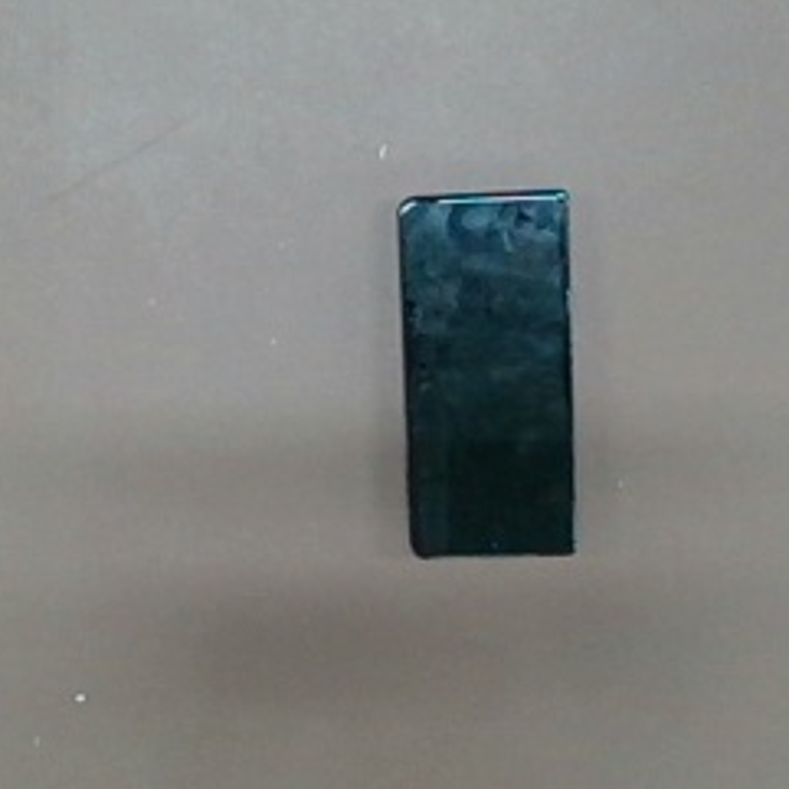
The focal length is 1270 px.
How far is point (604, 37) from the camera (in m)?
0.531
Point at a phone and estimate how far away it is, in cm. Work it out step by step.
Pixel: (486, 256)
Edge pixels: (483, 195), (491, 555)
Apparent span = √((491 - 483)² + (555 - 195)²) = 360 px
Physical span ≈ 15.5 cm
Distance = focal length × physical span / apparent span = 1270 × 15.5 / 360 = 54.7 cm
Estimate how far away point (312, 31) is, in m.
0.534
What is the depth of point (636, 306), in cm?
54.5
